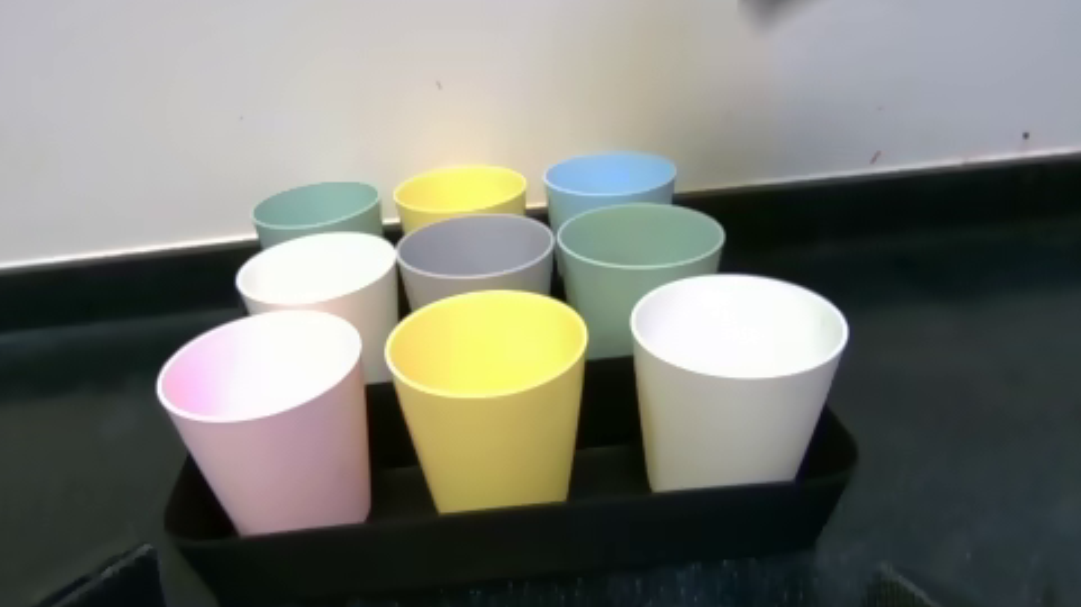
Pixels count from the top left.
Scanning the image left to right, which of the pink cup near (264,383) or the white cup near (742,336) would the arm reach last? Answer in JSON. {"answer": "the white cup"}
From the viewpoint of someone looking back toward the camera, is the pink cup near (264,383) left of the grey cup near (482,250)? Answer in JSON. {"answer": "no"}
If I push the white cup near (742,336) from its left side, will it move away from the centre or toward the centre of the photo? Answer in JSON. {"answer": "away from the centre"}
